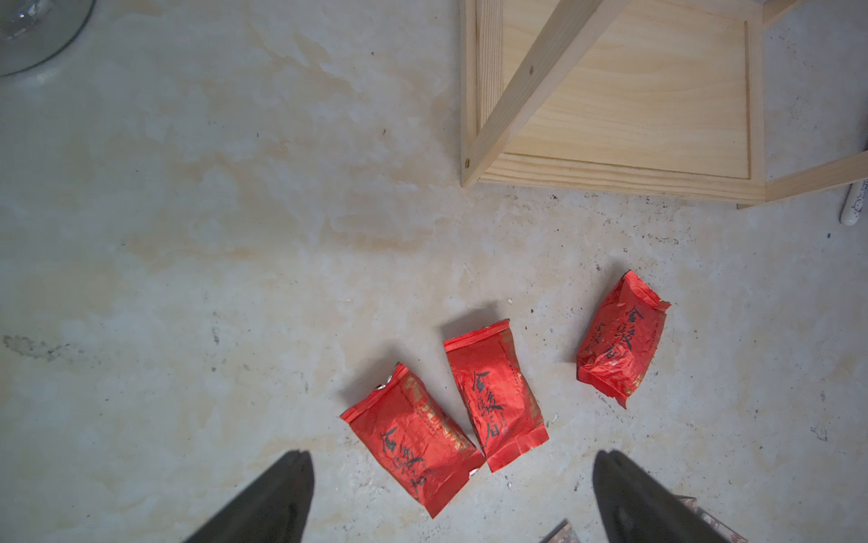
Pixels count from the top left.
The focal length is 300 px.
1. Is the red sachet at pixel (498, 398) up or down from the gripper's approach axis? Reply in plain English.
For pointing at the red sachet at pixel (498, 398), the required vertical shift in the gripper's frame is down.
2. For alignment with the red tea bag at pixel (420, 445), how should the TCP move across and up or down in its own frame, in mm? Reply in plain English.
The gripper should go 17 millimeters left and 97 millimeters down.
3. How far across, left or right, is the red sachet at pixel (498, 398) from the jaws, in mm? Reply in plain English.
It comes to 41 millimeters right.
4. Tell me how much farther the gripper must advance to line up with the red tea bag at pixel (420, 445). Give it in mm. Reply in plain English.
Approx. 79 millimeters.
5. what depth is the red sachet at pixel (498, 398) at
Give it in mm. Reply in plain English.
Approximately 229 millimeters.
